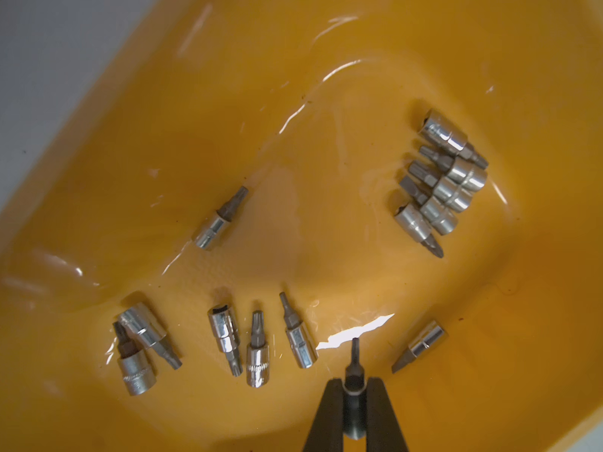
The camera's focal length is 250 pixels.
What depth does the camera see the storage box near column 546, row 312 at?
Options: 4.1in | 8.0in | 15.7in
4.1in
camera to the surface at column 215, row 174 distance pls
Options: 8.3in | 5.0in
5.0in
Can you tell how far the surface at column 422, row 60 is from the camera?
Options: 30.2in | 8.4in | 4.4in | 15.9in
4.4in
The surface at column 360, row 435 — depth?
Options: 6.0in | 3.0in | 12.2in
3.0in
